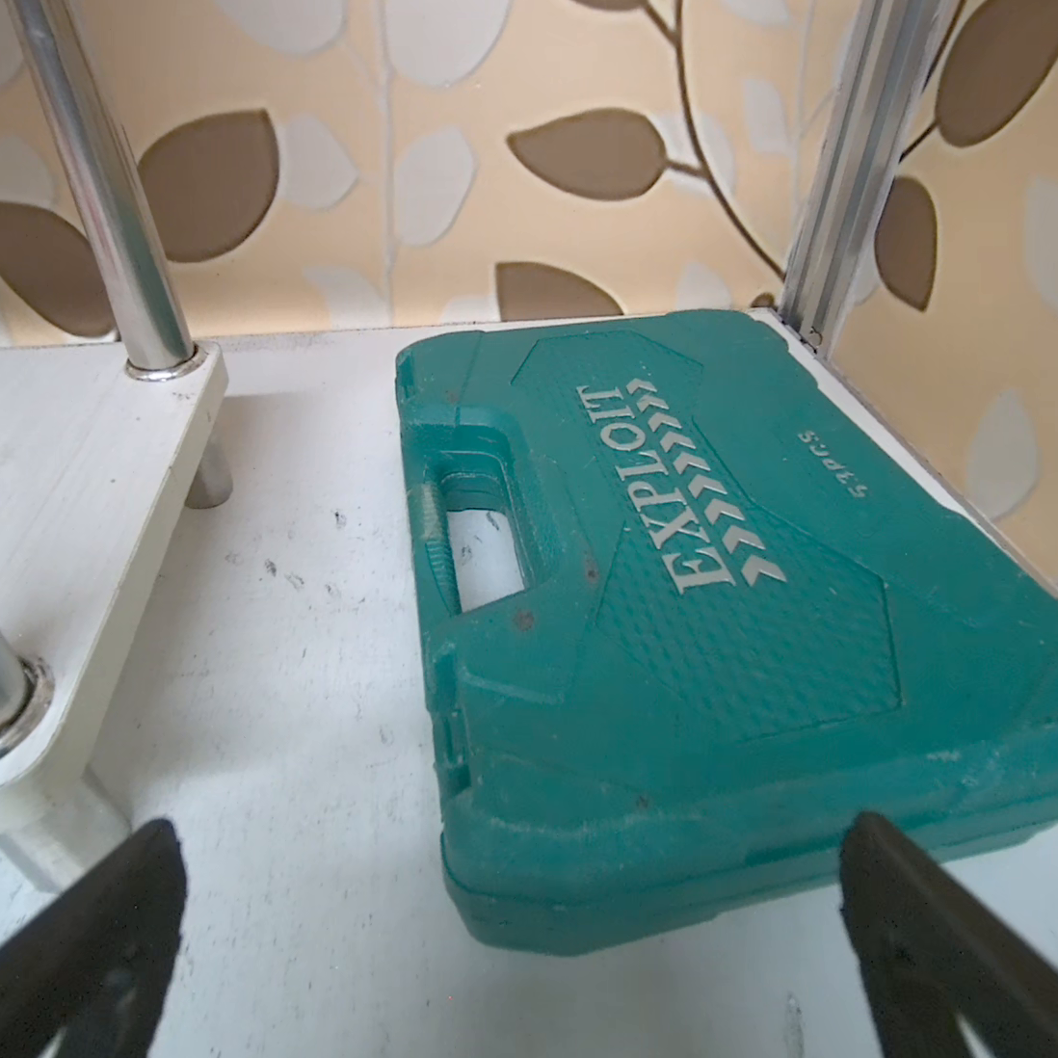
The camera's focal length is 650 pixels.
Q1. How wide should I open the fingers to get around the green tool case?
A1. 18.0cm

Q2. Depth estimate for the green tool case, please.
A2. 17.5cm

